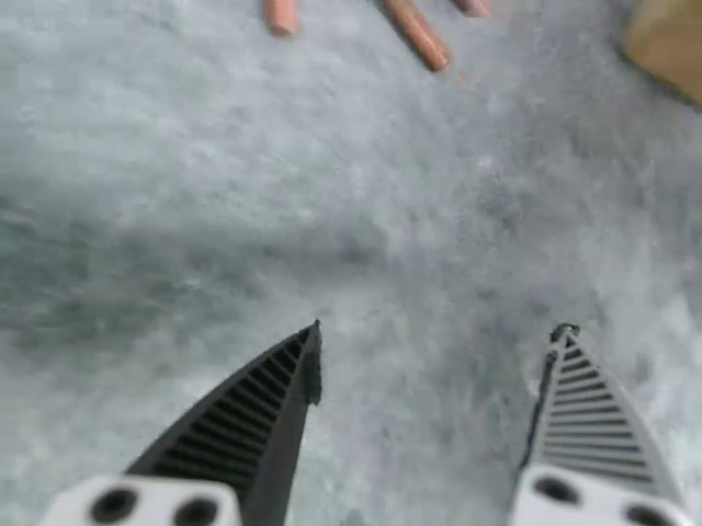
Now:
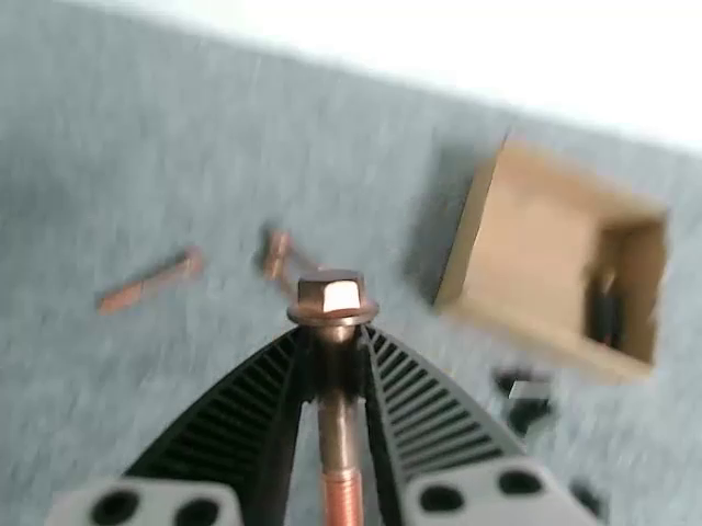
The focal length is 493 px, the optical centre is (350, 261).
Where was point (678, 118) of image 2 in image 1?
out of view
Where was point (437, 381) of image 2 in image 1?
on the gripper
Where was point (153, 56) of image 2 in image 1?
out of view
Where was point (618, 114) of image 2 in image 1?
out of view
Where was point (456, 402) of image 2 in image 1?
on the gripper
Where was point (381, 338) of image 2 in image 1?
on the gripper
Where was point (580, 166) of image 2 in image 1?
out of view
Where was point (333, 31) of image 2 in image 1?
out of view
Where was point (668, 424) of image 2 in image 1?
out of view
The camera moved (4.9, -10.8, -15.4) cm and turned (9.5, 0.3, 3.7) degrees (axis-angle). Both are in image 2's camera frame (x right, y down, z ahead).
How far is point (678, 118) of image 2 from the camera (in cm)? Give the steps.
In image 1: out of view, so can't triangulate
Depth ~ 47.2 cm
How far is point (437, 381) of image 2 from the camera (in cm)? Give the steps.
In image 1: it moves with the camera, so can't triangulate
Depth ~ 9.9 cm
